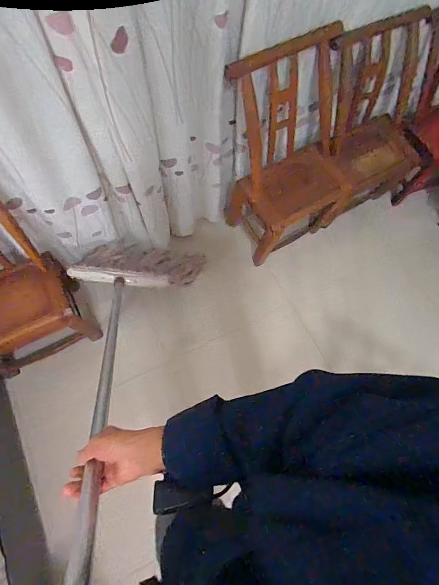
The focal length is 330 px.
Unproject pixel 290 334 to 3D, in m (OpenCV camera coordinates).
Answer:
(0.353, 0.212, 1.643)

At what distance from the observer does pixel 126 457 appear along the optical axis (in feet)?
1.390

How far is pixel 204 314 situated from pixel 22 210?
0.886 m

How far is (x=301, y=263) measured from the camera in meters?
1.724

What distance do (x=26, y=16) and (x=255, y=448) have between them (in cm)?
90.9

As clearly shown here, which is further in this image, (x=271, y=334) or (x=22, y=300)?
(x=271, y=334)

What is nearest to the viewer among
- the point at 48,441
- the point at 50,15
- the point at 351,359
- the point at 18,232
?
the point at 50,15

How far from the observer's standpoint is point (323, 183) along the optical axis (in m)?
1.547

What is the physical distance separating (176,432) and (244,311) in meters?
1.306

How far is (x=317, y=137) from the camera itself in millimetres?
1422

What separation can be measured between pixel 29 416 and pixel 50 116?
1189 millimetres

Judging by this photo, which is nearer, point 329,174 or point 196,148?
point 196,148

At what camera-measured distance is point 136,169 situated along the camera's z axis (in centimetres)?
106.6

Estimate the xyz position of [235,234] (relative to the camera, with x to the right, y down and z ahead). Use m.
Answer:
(0.084, -0.302, 1.725)

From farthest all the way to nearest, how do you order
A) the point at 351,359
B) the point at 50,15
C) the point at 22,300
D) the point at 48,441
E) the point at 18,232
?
the point at 351,359
the point at 48,441
the point at 22,300
the point at 18,232
the point at 50,15

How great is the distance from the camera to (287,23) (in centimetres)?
99.7

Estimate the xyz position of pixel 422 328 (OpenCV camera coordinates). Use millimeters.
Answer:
(1186, 211, 1929)

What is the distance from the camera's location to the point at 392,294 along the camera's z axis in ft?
6.171

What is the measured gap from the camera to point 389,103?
1493 mm

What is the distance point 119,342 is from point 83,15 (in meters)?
0.994

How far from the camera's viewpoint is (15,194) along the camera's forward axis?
1.089m

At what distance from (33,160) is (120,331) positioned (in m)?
0.661
